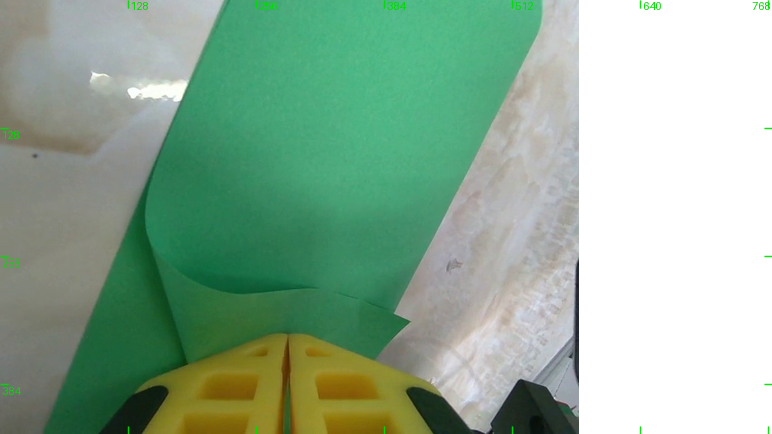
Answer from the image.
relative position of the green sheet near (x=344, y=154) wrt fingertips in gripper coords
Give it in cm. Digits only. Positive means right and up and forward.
1.3, 4.9, 1.3

